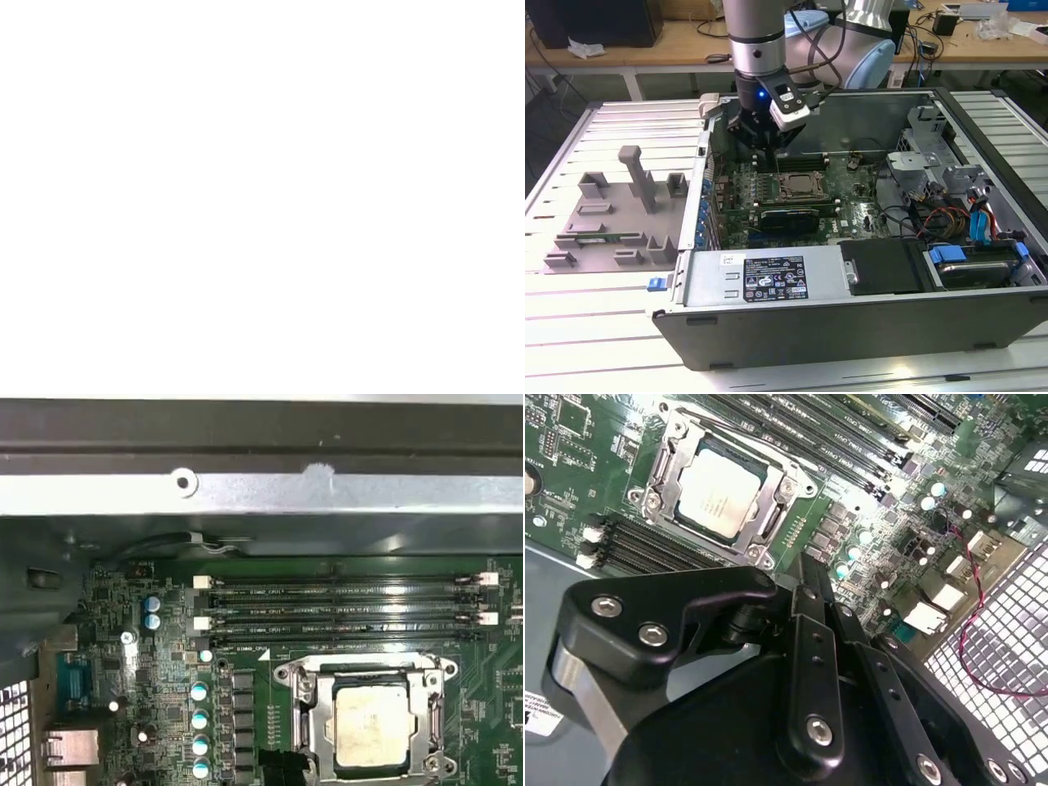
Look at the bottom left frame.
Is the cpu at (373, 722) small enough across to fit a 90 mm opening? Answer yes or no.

yes

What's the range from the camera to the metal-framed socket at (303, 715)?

The depth is 221 mm.

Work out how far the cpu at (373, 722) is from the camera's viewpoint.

Approximately 219 mm.

